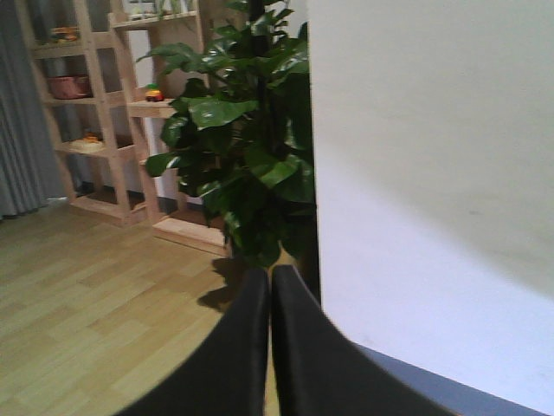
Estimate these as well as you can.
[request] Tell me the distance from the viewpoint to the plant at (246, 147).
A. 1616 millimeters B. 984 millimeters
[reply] A
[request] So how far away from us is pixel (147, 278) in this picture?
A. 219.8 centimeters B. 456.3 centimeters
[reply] A
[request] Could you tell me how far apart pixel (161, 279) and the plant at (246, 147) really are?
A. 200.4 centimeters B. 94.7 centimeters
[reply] B
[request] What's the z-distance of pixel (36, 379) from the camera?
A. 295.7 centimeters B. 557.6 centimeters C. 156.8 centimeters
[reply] C
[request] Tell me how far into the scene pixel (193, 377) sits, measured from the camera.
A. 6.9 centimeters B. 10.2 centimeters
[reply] A
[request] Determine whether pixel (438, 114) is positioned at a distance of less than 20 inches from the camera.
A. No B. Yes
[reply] A
